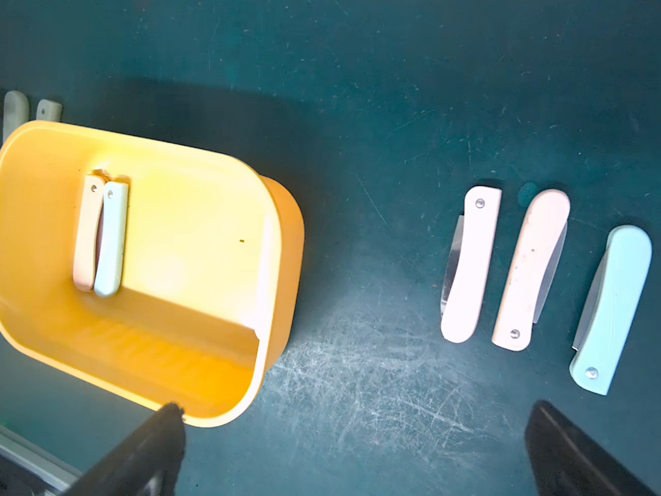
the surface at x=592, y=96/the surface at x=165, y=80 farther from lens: surface at x=165, y=80
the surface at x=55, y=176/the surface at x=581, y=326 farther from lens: surface at x=55, y=176
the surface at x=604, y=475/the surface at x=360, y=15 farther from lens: surface at x=360, y=15
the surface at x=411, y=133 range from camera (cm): 24.2
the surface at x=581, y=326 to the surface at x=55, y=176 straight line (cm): 41.3
